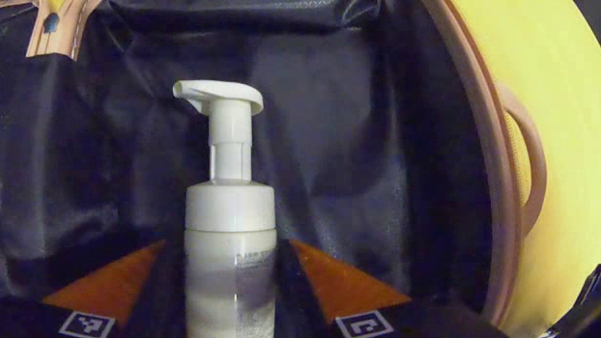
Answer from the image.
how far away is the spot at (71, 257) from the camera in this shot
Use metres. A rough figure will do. 0.12 m, roughly.
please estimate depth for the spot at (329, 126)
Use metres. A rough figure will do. Roughly 0.21 m.
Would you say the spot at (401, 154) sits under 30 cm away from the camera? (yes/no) yes
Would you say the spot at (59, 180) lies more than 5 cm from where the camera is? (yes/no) yes
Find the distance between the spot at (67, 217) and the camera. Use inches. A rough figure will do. 5 in, roughly.
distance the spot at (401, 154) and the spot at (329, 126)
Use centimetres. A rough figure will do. About 6 cm apart.
